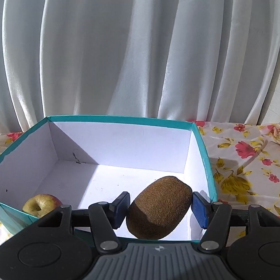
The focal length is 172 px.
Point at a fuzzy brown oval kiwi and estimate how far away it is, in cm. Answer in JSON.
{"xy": [159, 207], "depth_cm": 11.7}
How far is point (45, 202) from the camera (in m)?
0.180
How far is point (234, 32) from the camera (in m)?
0.349
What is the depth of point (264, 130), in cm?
45.9
